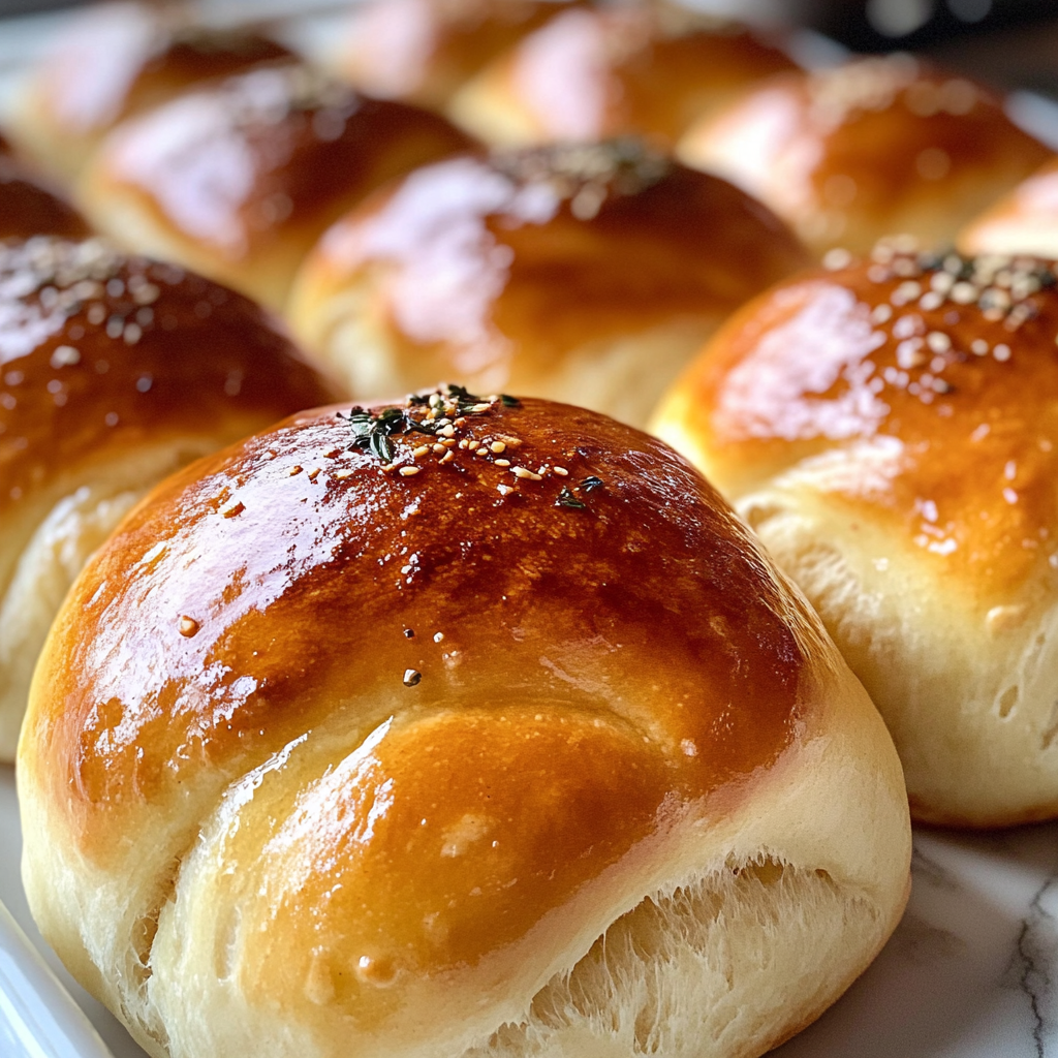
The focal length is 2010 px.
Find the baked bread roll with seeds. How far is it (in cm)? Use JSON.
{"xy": [537, 275], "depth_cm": 30.7}
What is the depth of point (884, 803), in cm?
21.3
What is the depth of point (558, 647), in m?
0.200
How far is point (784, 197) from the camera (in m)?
0.375
